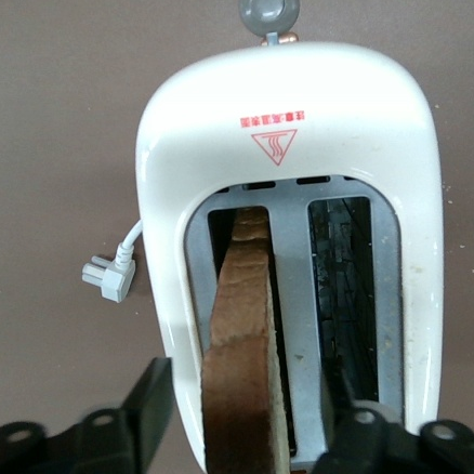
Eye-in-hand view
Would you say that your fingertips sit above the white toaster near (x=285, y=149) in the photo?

no

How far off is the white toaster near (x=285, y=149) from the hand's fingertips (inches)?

3.5 inches

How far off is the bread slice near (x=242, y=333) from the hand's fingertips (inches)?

1.7 inches

